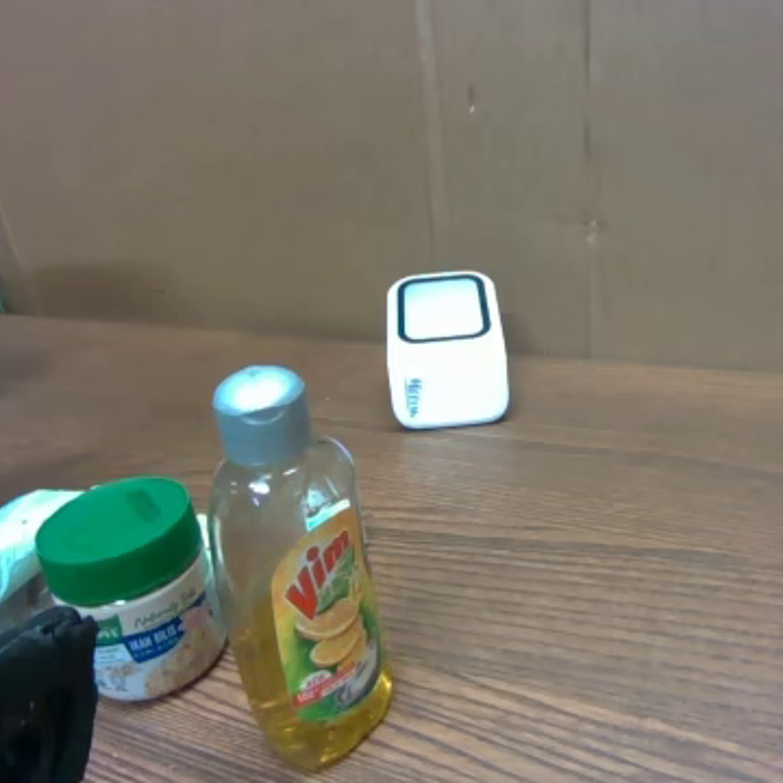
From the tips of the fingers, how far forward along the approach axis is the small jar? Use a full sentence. Looking down the gripper's axis, the fingertips are behind the small jar by 17.3 cm.
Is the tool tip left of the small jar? Nope.
